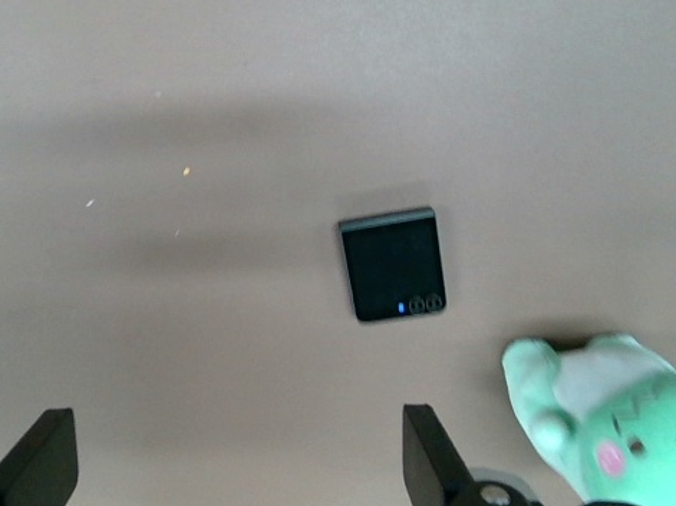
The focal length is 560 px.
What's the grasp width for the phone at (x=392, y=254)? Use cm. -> I'd estimate 7.0 cm.
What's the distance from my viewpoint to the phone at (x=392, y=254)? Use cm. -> 42.2 cm or so.
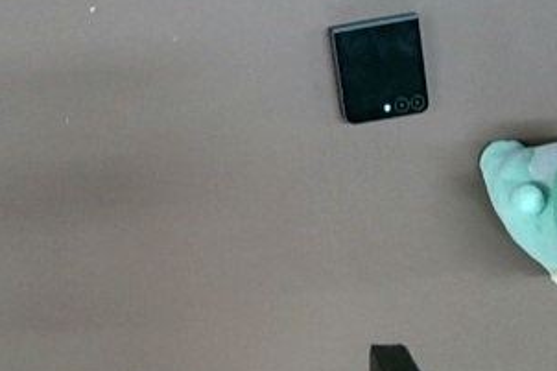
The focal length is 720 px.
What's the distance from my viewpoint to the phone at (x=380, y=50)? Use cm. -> 58.7 cm or so.
